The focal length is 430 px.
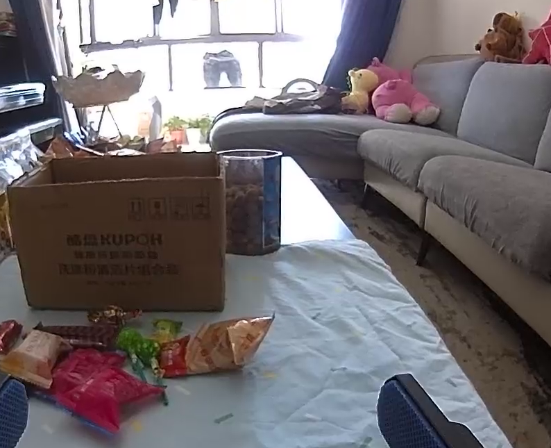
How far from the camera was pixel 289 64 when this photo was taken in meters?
4.214

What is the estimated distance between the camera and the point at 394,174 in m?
1.643

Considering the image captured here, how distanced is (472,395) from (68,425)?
1.102 feet

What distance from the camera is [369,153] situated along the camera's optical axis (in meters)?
1.896

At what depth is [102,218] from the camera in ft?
1.304

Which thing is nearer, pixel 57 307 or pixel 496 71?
pixel 57 307

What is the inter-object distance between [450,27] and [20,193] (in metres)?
2.899

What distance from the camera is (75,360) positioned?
329mm

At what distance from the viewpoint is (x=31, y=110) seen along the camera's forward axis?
2236 millimetres

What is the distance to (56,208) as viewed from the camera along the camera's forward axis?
0.388 metres

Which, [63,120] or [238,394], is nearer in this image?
[238,394]

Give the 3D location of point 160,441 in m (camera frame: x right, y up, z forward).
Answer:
(-0.078, -0.157, 0.272)

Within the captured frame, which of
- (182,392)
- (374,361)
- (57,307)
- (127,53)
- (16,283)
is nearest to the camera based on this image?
(182,392)

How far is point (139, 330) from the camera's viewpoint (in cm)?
40.8

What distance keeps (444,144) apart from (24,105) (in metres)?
2.213

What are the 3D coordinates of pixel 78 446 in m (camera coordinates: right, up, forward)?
(-0.138, -0.161, 0.255)

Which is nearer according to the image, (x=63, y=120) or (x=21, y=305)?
(x=21, y=305)

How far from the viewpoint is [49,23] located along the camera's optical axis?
238.3cm

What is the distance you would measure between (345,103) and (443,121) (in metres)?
0.608

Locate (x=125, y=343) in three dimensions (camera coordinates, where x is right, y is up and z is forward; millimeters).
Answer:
(-134, -108, 358)

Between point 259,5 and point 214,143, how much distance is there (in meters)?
2.426

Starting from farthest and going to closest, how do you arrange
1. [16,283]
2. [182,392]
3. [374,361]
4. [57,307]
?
[16,283], [57,307], [374,361], [182,392]

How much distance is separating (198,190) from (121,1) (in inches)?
168.62
